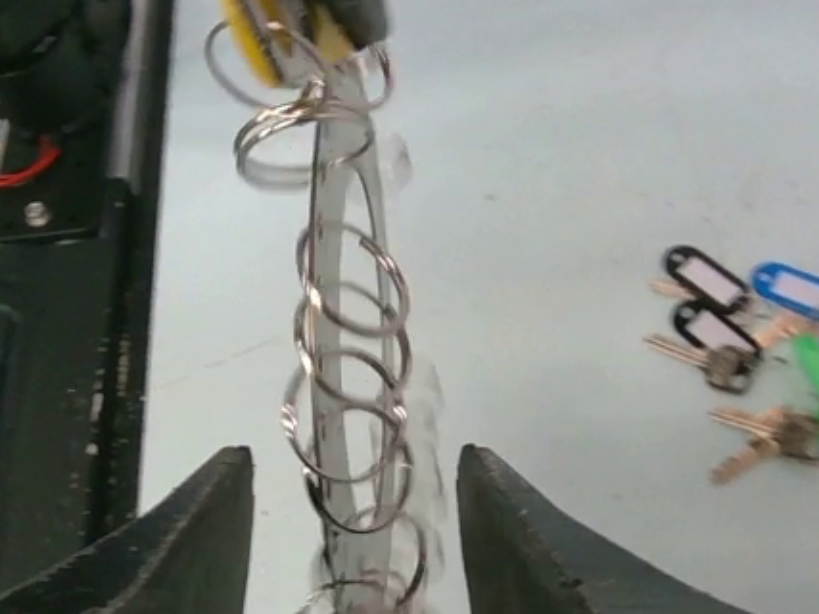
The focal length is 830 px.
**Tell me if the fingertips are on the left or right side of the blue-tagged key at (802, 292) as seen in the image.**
left

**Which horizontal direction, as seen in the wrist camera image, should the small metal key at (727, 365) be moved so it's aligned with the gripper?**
left

